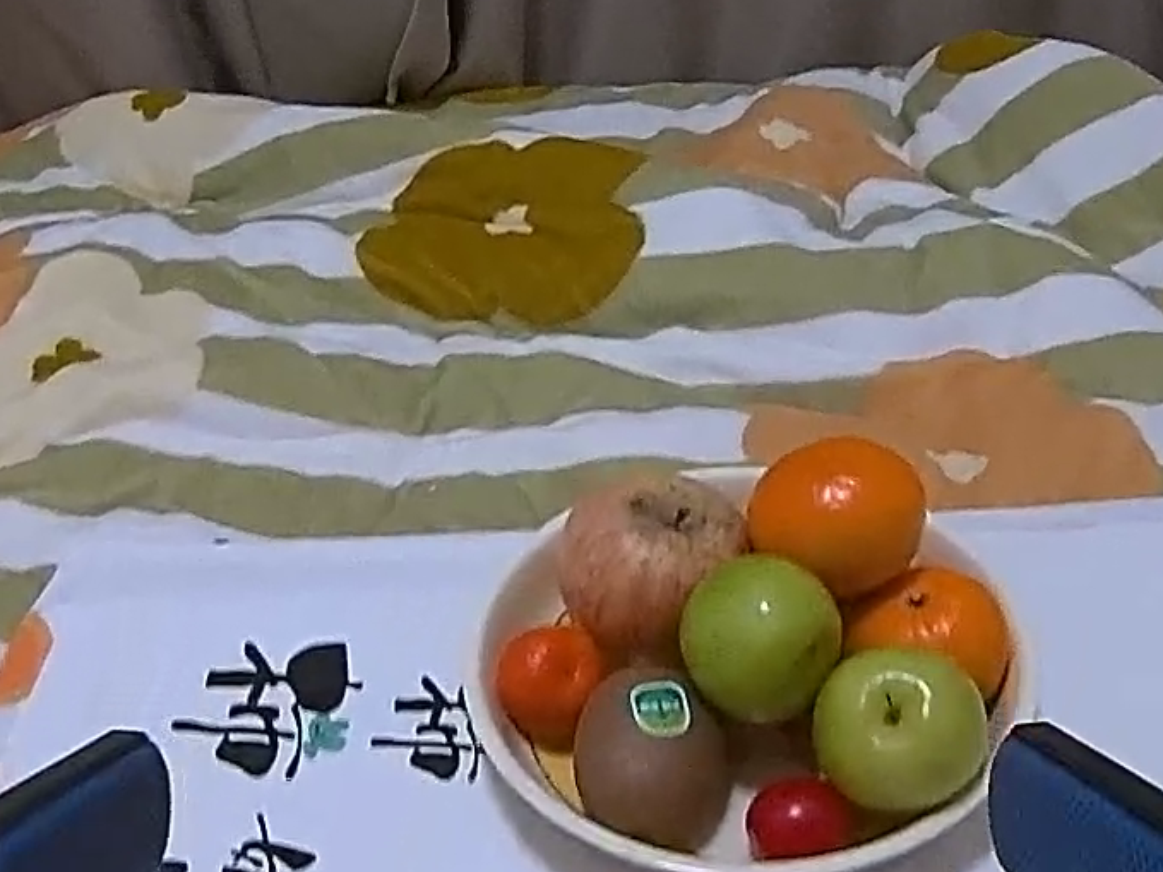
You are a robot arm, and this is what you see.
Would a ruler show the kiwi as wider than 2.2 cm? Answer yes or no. Yes.
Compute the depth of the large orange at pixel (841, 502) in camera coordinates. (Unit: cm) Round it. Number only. 42
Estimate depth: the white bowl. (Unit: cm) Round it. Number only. 40
